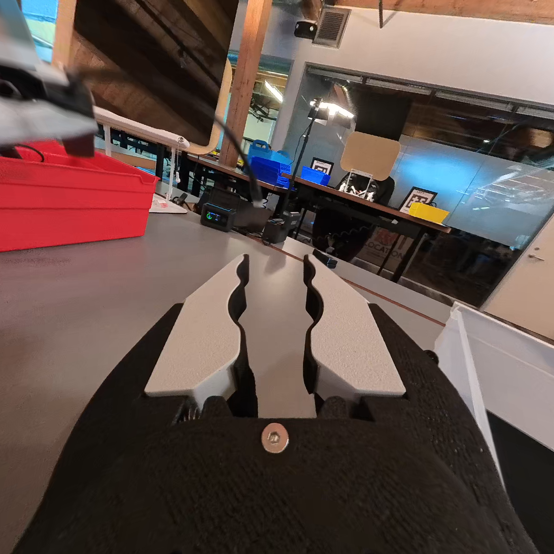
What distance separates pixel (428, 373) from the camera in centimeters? 6.7 cm.
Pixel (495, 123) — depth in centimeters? 288.8 cm.
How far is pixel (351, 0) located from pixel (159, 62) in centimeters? 419.4 cm.
